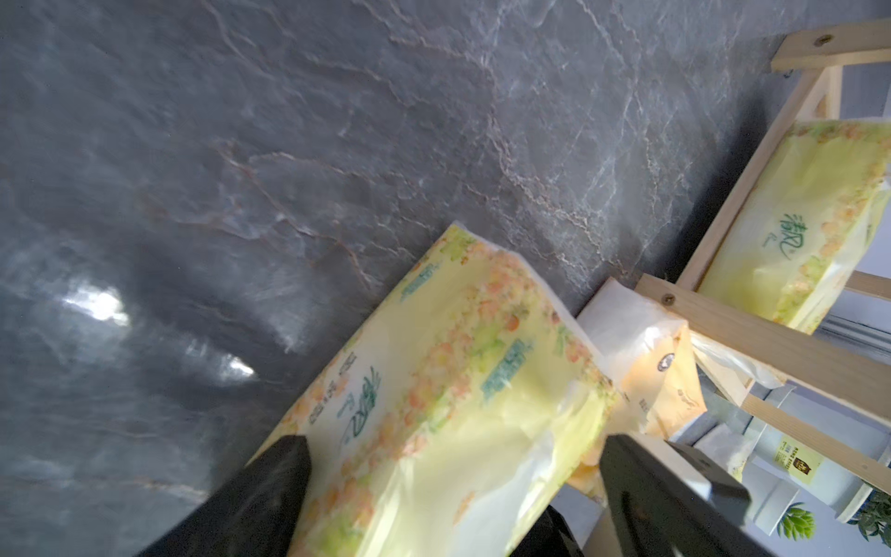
the yellow-green tissue pack seen at (796,242) distance from lens: 15.6 cm.
the yellow-green tissue pack seen at (796,242) left or right of hand: Right.
